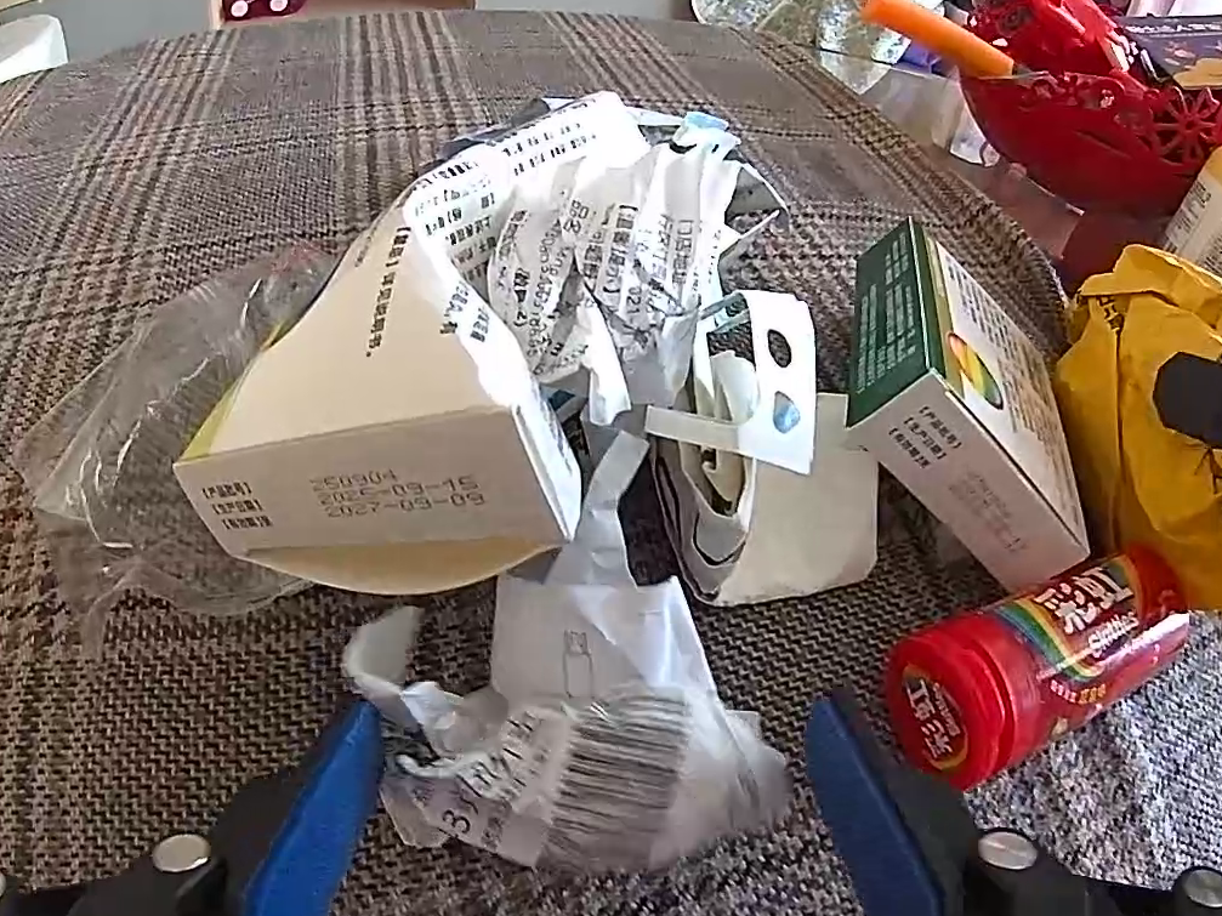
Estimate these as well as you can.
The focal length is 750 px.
### I need to know which is nearer the camera, the barcode located at (623, 762) or the crushed white cardboard medicine box located at (953, 407).
I'd say the barcode.

### Find the true width of the barcode located at (623, 762).
Close to 17 millimeters.

